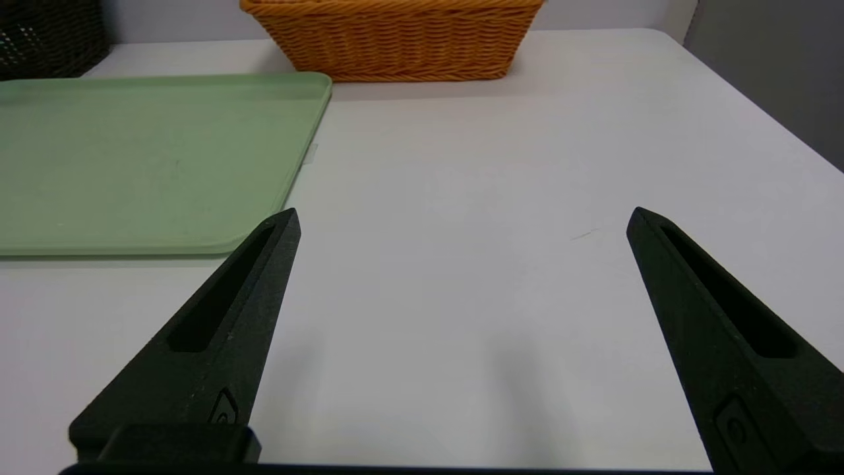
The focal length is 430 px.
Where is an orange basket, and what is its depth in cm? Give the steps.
Position in the image: (359, 40)
Edges: (275, 40), (521, 40)
Apparent size = 521 − 275 = 246 px
Real size ≈ 23.9 cm
Distance from the camera = focal length × real size ÷ apparent size = 430 × 23.9 ÷ 246 = 41.8 cm
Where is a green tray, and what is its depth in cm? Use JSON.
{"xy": [150, 162], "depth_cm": 33.9}
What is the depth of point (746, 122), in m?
0.364
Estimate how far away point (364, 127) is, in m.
0.377
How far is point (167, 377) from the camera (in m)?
0.067
